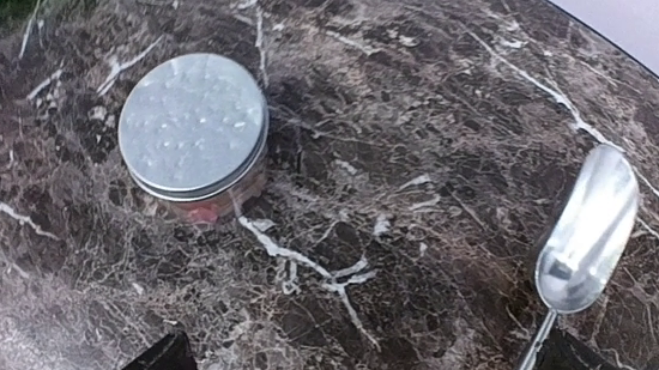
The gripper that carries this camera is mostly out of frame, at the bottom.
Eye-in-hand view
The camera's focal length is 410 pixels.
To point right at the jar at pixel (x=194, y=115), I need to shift 3.6 in left and 0.7 in up.
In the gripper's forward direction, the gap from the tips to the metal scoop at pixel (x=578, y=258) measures 4.5 in.
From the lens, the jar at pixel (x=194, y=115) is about 8.0 in away.
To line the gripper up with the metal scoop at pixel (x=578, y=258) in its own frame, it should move 5.2 in right and 2.8 in down.
